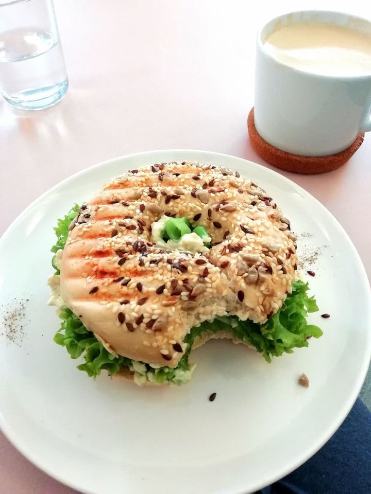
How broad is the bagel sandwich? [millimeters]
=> 121 millimetres
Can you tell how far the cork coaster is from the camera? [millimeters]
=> 483 millimetres
